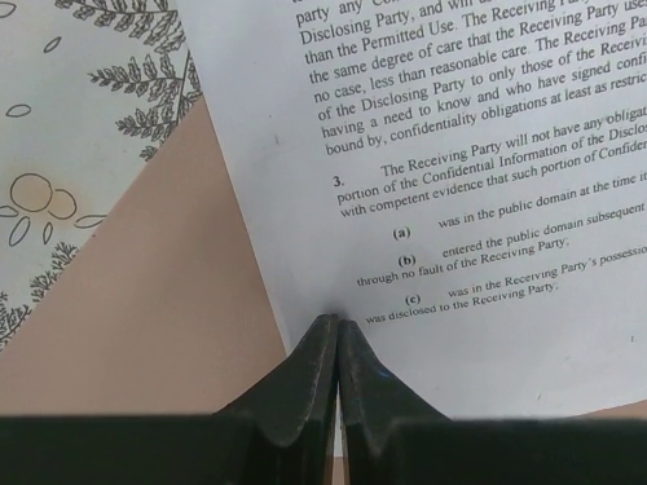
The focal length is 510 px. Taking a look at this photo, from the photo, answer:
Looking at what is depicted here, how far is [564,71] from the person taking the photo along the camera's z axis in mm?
123

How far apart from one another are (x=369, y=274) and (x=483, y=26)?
2.69 inches

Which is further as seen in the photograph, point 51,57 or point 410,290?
point 410,290

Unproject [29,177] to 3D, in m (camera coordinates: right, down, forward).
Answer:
(-0.074, -0.016, 0.131)

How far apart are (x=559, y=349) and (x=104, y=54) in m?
0.150

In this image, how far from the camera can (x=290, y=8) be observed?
116 millimetres

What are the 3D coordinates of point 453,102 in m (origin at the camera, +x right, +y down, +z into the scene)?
(0.032, -0.034, 0.125)

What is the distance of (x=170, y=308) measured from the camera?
0.477ft

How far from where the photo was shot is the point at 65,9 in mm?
116

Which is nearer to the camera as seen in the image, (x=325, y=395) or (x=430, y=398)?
(x=325, y=395)

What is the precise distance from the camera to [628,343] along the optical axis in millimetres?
154

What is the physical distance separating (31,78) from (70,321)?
6.6cm

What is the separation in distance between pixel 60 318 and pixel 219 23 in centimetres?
9.3

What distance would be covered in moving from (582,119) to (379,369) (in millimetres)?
84

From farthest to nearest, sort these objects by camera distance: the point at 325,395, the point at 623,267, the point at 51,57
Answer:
the point at 623,267 > the point at 51,57 > the point at 325,395

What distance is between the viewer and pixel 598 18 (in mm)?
119

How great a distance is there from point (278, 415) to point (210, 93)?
0.262 feet

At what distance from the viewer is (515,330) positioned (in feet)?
0.496

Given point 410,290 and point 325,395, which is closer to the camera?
point 325,395

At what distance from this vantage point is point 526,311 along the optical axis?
0.148m

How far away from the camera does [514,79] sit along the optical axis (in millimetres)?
123

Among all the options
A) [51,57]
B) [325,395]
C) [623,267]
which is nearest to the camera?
[325,395]

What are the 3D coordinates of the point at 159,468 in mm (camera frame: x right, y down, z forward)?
(-10, 14, 31)
